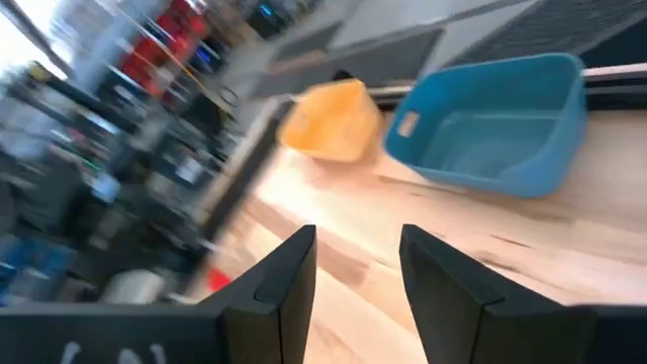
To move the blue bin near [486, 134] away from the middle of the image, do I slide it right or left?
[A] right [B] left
A
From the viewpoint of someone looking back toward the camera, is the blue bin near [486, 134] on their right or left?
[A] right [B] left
B
